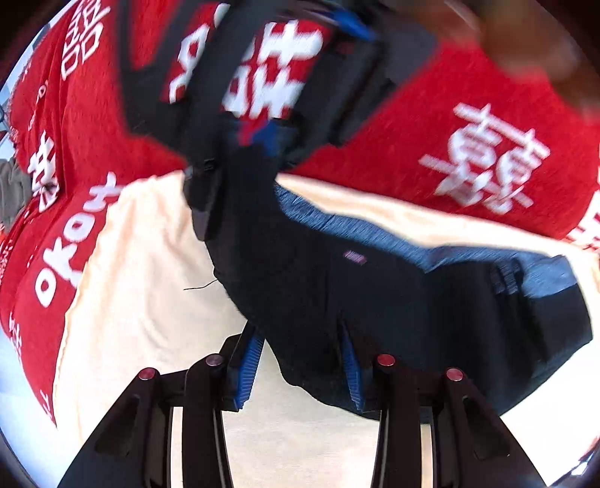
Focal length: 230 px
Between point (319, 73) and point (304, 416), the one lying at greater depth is point (304, 416).
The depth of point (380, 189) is 28.1cm.
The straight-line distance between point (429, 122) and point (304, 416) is 32.8cm.
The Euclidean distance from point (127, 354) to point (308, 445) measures 20.1cm.
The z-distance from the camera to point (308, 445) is 14.9cm.
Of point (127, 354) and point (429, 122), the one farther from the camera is point (429, 122).
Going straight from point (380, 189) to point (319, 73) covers 23.2cm.
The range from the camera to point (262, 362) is 18.8cm.
